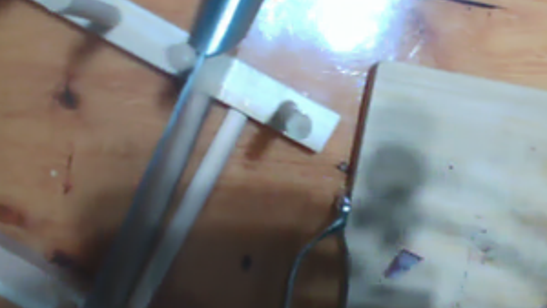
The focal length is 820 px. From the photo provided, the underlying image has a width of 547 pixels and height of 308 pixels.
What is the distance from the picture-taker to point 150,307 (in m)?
0.377

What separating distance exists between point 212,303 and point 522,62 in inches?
7.05

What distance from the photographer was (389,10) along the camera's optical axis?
37.1 centimetres

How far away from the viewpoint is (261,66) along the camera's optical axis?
0.371 meters

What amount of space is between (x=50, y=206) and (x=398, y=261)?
6.20 inches

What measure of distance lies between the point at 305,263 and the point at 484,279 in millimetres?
79

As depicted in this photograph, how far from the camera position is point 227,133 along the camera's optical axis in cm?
36.0

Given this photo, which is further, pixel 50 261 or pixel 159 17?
pixel 50 261

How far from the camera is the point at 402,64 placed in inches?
14.04

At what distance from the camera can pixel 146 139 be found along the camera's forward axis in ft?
1.220

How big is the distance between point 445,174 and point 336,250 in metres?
0.061

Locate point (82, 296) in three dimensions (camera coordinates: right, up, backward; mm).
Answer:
(-84, -62, -363)

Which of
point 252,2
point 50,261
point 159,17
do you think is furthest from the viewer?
point 50,261

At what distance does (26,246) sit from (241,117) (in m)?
0.114

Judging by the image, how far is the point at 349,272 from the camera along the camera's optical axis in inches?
14.21

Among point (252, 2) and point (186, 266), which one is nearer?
point (252, 2)

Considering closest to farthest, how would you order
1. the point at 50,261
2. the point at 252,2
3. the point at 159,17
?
the point at 252,2 → the point at 159,17 → the point at 50,261

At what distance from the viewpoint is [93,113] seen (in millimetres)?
370

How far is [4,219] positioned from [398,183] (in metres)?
0.177

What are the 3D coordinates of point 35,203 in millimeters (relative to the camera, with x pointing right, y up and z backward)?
(-107, -22, -372)

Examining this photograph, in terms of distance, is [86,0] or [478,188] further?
[478,188]

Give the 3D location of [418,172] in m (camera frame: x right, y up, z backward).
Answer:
(0.063, -0.008, -0.358)

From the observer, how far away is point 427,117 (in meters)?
0.357
